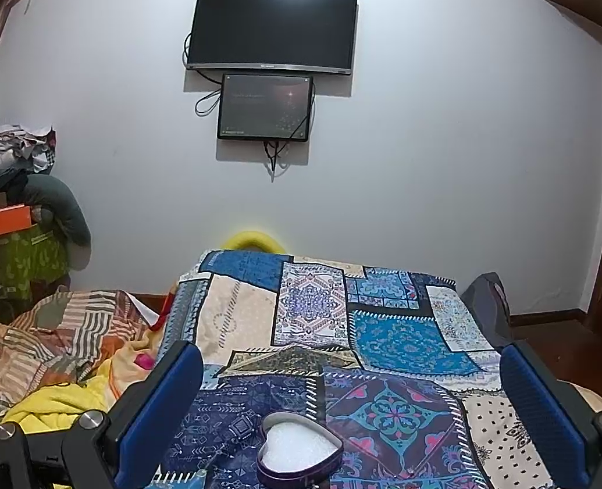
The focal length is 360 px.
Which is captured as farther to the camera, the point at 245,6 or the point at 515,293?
the point at 515,293

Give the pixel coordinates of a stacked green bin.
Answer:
(13, 252)

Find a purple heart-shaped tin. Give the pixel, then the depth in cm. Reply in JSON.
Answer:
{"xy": [299, 456], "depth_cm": 35.1}

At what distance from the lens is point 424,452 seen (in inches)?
14.85

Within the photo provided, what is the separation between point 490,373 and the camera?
1.903 ft

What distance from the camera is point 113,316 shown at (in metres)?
0.996

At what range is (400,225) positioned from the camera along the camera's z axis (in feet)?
5.489

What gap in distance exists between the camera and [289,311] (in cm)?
83.9

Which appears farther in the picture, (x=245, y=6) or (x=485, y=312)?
(x=485, y=312)

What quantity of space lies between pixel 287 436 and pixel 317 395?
0.094 metres

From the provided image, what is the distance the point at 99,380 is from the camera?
22.87 inches

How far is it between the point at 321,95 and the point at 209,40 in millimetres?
575

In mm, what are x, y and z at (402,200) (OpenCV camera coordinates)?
(480, -211, 1640)

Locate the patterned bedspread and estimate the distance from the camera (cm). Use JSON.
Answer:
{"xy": [391, 334], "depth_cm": 79.6}

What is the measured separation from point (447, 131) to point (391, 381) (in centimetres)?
141.1

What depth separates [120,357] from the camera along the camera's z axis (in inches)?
25.55

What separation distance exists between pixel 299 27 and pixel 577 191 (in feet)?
5.937

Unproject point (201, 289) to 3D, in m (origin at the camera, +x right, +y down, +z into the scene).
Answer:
(-0.233, 0.103, 0.807)

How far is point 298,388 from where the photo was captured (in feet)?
1.556

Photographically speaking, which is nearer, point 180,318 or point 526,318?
point 180,318
